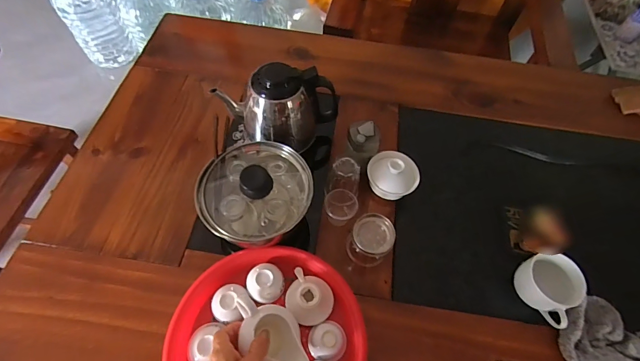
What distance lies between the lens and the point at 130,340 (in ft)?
1.503

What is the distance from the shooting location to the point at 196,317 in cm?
46.8

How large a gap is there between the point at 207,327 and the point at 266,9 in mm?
1266

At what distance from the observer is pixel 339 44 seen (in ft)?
2.567

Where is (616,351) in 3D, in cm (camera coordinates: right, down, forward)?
(39.7, 22.9, 44.8)

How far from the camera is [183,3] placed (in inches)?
53.74

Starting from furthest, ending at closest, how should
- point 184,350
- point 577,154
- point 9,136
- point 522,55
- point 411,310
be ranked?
1. point 522,55
2. point 9,136
3. point 577,154
4. point 411,310
5. point 184,350

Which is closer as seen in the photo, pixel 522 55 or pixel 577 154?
pixel 577 154

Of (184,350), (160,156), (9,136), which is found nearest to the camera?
(184,350)

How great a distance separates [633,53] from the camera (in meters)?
1.055

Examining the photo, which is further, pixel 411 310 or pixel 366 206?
pixel 366 206

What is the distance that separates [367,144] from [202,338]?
1.226 ft

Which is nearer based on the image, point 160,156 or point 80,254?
point 80,254

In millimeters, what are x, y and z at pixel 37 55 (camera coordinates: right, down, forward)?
(-1627, -719, 1982)

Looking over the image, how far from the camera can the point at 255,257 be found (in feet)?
1.668

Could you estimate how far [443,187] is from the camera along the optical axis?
58.9cm

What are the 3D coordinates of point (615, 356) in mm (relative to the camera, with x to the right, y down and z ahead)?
(390, 232, 443)

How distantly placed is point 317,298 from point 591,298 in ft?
1.337

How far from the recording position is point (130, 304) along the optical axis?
48.7 centimetres

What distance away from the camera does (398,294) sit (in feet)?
1.701

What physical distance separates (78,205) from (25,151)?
0.651m

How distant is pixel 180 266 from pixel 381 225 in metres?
0.312

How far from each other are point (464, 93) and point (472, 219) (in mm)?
302
